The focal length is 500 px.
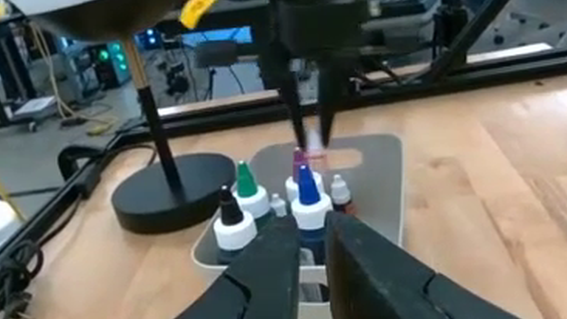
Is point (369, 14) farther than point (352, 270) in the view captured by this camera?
Yes

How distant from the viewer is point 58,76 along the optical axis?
4.751 metres

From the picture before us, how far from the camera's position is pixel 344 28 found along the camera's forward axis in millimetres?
346

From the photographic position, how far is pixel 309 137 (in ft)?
1.404

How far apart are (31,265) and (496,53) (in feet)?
2.426

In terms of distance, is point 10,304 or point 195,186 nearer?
point 10,304

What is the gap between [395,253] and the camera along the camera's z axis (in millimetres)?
85

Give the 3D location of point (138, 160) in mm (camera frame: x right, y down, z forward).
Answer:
(-222, 1, 756)

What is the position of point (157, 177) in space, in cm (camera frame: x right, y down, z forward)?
(-15.9, 2.2, 62.3)

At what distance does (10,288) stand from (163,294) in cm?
14.2

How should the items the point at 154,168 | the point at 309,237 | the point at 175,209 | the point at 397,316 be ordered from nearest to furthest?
the point at 397,316 < the point at 309,237 < the point at 175,209 < the point at 154,168

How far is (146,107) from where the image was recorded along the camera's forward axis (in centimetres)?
56.0

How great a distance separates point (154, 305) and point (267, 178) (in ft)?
0.507

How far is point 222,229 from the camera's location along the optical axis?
0.332m

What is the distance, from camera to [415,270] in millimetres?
78

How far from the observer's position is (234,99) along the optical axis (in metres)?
0.907

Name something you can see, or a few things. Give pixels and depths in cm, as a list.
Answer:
- tray (378, 166): 47.5 cm

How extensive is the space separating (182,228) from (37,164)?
318.9 cm
